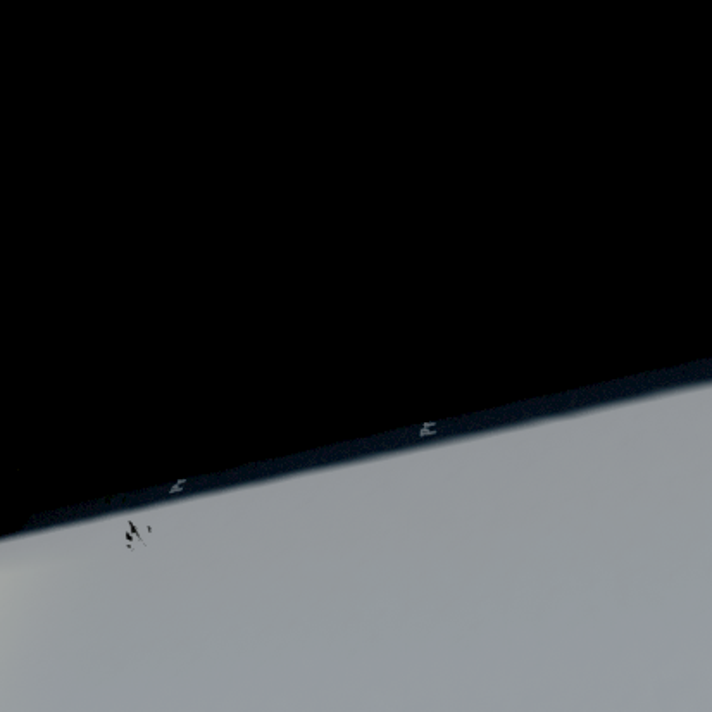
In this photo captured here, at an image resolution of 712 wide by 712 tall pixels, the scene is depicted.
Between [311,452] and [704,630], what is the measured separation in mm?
3268

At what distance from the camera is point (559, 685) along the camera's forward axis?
2.71 meters

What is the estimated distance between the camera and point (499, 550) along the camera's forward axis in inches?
137

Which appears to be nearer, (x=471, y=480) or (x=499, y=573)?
(x=499, y=573)

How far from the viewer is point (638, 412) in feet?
13.2

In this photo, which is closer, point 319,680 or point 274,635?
point 319,680

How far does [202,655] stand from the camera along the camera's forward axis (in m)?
3.65

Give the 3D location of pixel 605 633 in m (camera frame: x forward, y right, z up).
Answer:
(2.84, 1.32, -1.48)

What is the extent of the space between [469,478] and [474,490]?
133 mm

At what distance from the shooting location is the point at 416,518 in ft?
13.0

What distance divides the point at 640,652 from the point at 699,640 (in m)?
0.28

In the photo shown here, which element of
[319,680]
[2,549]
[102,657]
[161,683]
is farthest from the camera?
[2,549]

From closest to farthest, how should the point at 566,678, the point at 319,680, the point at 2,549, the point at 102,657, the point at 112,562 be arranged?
the point at 566,678 < the point at 319,680 < the point at 102,657 < the point at 112,562 < the point at 2,549

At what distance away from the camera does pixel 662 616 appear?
282cm

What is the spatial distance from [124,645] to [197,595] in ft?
1.96

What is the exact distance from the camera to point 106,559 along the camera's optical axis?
4879mm

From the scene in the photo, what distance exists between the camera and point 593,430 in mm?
4054

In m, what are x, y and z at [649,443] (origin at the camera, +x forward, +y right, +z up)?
(3.77, 2.02, -0.63)

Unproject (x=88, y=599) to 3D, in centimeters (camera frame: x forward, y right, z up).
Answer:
(451, -222, -204)

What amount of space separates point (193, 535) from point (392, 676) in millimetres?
2325

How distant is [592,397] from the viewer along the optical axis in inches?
172

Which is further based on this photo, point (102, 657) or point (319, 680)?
point (102, 657)

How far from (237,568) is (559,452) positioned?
260 cm
